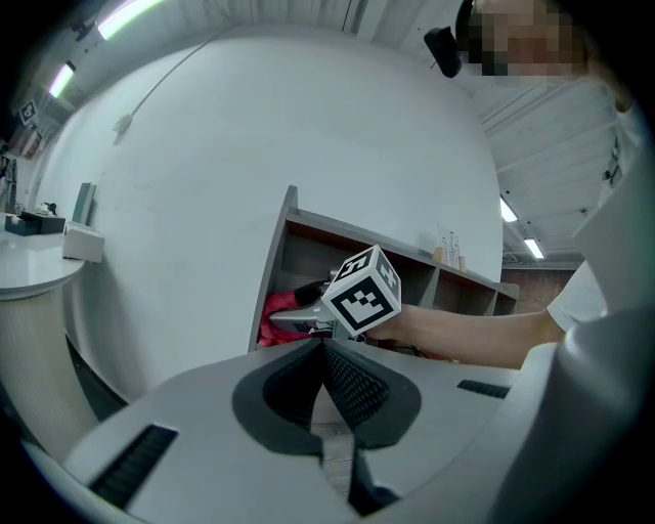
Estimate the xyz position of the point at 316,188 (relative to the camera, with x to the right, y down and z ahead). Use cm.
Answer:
(-2.7, -18.9, 37.3)

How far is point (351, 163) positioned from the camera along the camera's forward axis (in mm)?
393

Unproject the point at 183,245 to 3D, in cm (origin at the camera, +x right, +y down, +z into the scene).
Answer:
(-37.0, -4.4, 31.1)

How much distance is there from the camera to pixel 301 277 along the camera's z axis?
1.166ft

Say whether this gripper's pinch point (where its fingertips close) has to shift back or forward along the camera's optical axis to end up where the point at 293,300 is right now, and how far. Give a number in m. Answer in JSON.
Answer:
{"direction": "forward", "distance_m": 0.132}

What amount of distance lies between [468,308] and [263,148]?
0.814 meters

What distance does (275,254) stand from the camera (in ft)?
0.719

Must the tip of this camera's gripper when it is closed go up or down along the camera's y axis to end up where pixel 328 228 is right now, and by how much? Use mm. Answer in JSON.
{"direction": "up", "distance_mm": 107}

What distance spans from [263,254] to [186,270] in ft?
0.701

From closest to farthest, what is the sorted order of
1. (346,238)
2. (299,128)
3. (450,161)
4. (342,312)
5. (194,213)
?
(342,312) → (346,238) → (194,213) → (299,128) → (450,161)

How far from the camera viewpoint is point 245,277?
0.338 m

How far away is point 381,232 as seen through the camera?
1.309ft

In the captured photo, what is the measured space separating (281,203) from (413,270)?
14.02 inches

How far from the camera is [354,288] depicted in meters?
0.151

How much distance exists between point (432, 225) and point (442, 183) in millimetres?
196

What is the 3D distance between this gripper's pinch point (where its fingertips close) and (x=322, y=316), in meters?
0.082

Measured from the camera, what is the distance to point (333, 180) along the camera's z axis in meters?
0.381

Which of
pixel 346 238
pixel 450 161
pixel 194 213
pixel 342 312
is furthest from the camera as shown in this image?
pixel 450 161

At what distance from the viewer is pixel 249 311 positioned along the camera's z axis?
0.337 metres

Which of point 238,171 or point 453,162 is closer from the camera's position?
point 238,171

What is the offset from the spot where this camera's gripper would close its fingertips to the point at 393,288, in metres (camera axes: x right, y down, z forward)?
(0.065, -0.025, 0.052)

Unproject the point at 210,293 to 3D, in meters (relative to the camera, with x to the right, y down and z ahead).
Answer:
(-0.288, 0.076, 0.322)

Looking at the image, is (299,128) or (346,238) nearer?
(346,238)

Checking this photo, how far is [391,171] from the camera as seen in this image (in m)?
0.416

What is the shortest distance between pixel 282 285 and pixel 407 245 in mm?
355

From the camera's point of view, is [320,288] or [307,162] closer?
[320,288]

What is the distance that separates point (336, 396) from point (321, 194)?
392 millimetres
